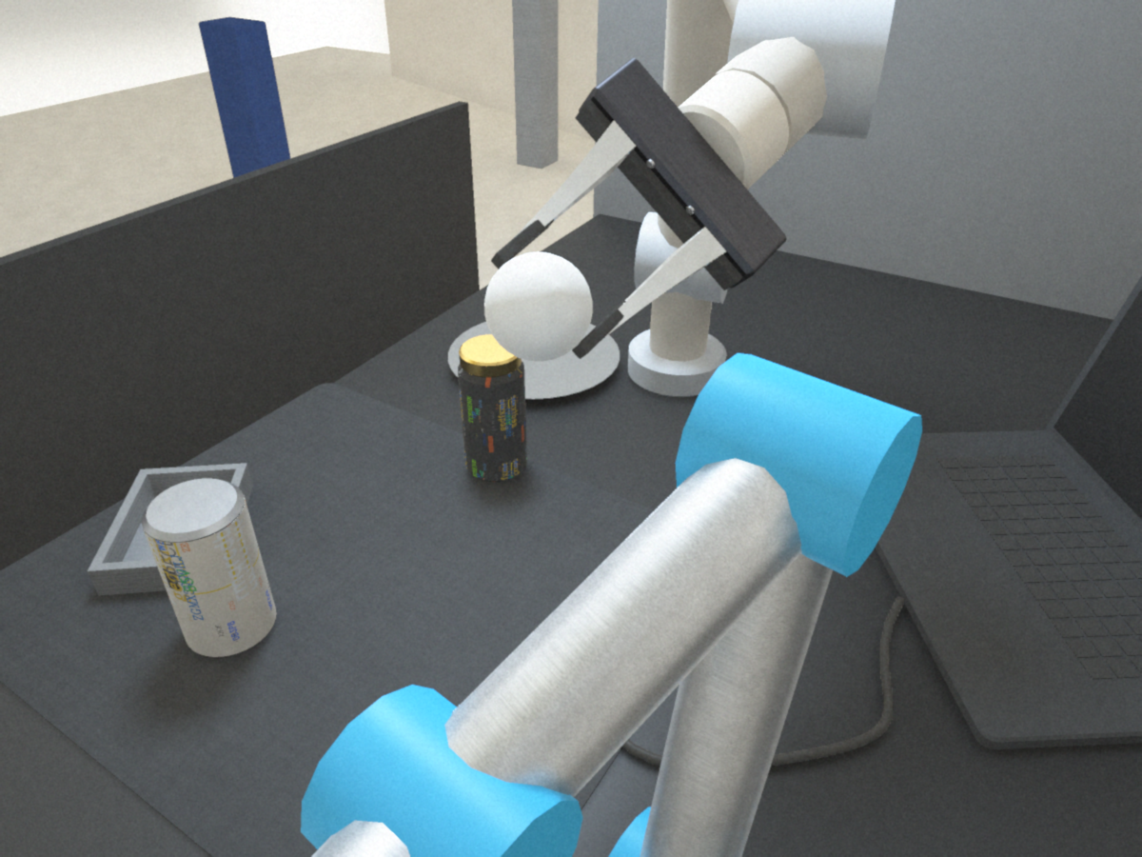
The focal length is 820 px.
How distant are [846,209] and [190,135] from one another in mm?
3876

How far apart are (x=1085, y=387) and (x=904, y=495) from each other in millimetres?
223

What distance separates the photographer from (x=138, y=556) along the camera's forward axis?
68.8 cm

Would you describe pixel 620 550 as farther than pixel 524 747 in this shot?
Yes

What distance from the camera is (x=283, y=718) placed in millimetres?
563

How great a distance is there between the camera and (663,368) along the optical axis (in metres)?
0.893

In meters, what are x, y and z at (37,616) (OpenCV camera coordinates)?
(-0.415, 0.146, 0.637)

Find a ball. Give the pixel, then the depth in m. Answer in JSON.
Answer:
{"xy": [538, 307], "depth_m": 0.403}

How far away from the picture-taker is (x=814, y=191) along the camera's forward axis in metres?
1.188

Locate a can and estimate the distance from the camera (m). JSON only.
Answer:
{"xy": [210, 566], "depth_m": 0.553}

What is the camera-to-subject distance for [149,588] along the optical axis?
65.7 centimetres

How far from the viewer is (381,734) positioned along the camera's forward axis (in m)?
0.229

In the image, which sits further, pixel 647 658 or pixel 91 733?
pixel 91 733

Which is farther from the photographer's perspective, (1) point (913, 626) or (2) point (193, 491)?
(1) point (913, 626)

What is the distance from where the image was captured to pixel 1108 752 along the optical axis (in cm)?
54.8

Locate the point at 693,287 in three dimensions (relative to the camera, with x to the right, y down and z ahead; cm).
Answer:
(12.6, -14.6, 84.4)

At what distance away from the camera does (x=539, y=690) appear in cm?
22.8

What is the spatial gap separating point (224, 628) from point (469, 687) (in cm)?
18.1

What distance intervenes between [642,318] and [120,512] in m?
0.641
